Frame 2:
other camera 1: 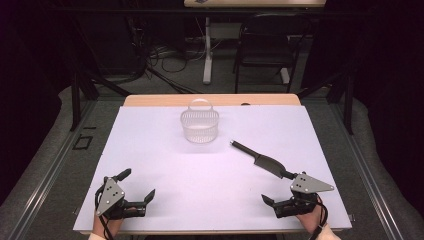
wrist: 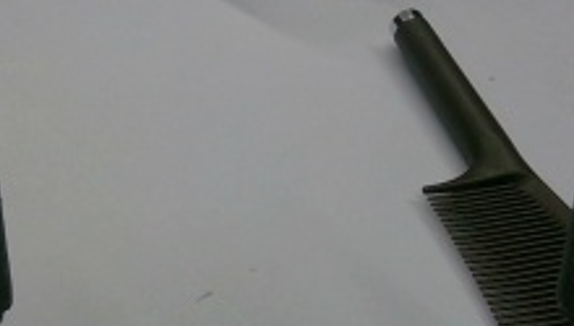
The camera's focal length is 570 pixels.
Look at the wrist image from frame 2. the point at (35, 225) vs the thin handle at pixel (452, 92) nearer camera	The point at (35, 225)
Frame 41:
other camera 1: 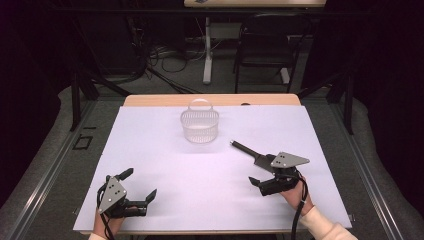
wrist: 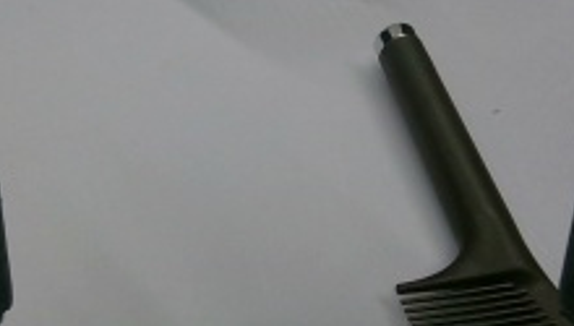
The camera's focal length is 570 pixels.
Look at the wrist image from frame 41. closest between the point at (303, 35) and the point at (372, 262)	The point at (372, 262)
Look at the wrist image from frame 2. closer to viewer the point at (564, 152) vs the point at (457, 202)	The point at (457, 202)
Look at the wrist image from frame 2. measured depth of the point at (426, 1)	354 millimeters
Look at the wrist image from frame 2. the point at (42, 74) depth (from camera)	264 millimeters
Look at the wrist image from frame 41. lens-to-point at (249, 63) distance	249 millimeters
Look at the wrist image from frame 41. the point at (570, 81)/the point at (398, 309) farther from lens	The point at (570, 81)
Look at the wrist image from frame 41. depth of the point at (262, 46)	259 millimeters
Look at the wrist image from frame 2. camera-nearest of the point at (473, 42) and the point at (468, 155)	The point at (468, 155)
